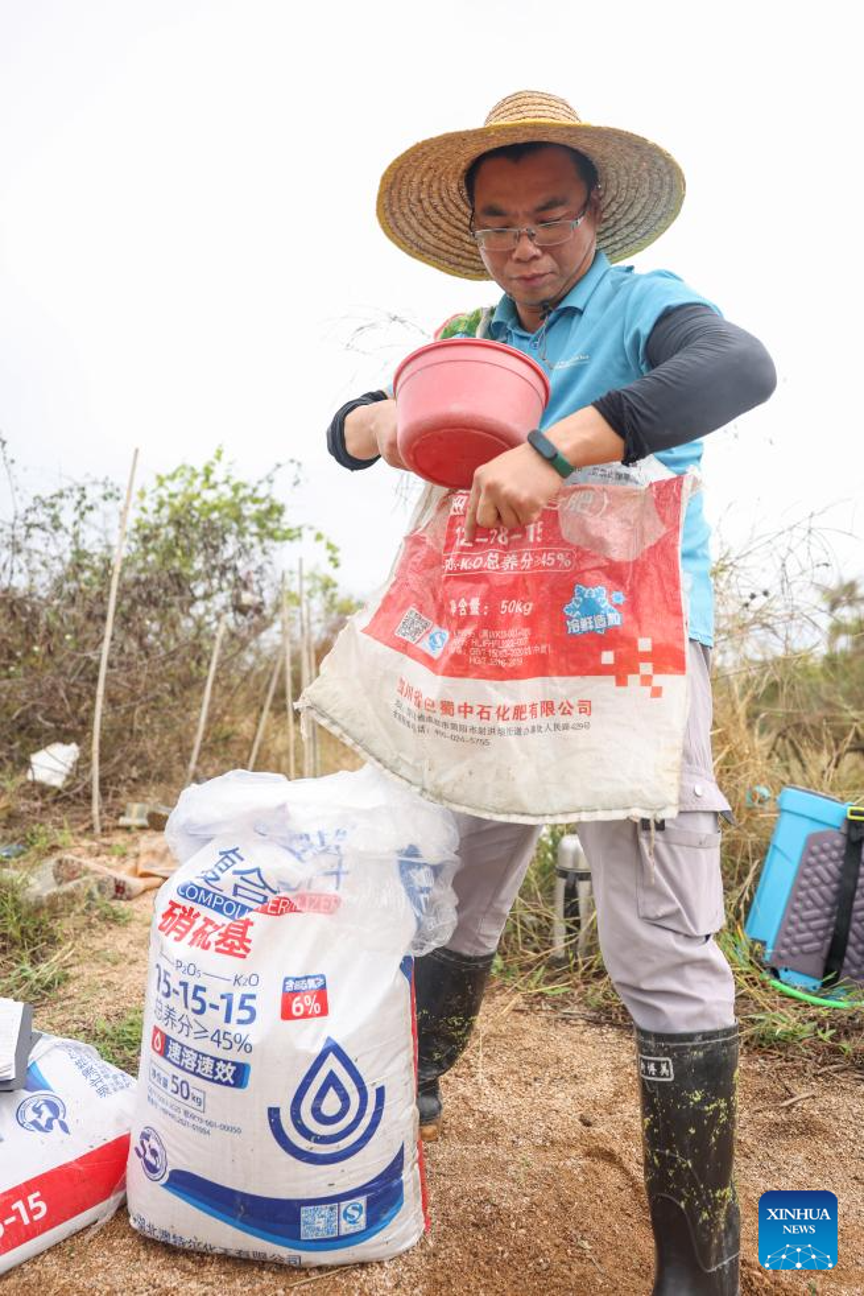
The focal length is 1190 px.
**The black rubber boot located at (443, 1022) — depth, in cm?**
Maybe 178.3 cm.

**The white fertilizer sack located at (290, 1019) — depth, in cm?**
Maybe 146.7 cm.

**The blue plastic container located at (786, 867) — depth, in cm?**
Maybe 246.7 cm.

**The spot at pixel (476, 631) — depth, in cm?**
Maybe 147.2 cm.

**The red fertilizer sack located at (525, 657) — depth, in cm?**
Maybe 144.0 cm.

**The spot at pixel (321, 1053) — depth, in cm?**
Maybe 146.5 cm.

